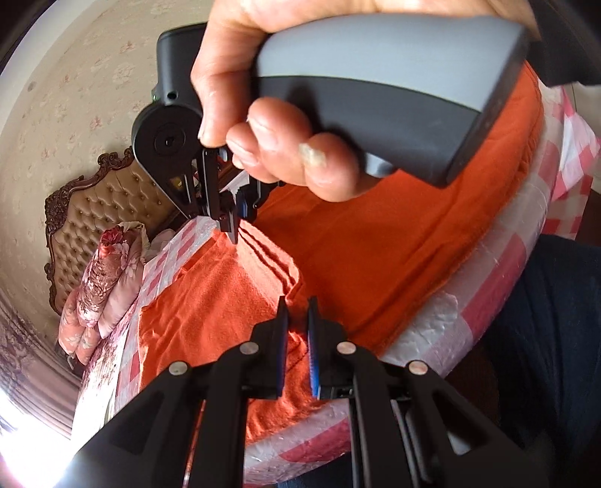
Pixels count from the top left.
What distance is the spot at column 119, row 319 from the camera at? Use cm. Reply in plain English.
Looks like 99.8 cm.
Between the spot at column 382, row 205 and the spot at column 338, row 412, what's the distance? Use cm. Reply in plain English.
The distance is about 12.6 cm.
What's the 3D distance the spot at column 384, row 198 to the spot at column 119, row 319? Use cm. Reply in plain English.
roughly 146.5 cm
